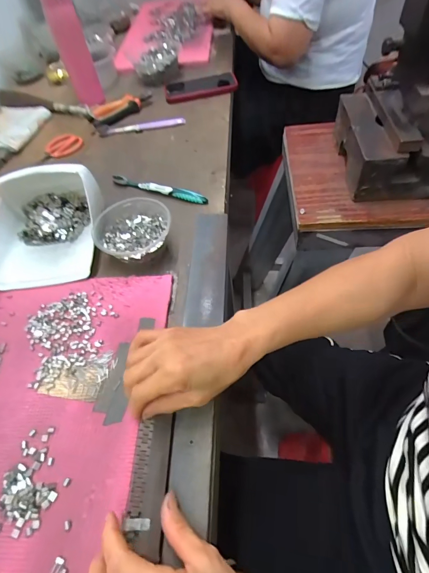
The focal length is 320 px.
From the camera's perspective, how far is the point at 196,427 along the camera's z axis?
328mm

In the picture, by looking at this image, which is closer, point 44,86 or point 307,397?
point 307,397

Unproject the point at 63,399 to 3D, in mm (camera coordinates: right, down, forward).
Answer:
(-164, 122, 346)

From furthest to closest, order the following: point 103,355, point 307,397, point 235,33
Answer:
point 235,33
point 307,397
point 103,355

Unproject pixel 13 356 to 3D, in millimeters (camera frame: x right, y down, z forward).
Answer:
(-239, 84, 382)

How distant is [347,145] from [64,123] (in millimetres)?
605

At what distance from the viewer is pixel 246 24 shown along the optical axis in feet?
2.892

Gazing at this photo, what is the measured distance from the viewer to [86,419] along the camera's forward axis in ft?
1.093

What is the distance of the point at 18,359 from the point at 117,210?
0.760 feet

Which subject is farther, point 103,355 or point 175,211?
point 175,211

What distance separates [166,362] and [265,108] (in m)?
0.977

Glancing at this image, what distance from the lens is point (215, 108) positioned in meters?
0.685

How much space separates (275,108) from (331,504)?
105.3 centimetres

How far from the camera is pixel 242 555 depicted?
462mm

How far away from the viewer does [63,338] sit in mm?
386

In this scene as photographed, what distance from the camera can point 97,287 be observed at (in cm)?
42.9

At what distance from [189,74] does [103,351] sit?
0.749 meters

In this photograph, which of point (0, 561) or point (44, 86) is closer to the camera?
point (0, 561)

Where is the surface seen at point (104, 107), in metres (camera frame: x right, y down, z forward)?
(-0.242, -0.390, 0.699)

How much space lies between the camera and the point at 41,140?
68.5 centimetres

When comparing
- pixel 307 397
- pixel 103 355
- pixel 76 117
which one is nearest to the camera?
pixel 103 355

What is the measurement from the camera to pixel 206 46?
87.1 cm

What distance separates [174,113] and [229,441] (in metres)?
0.861
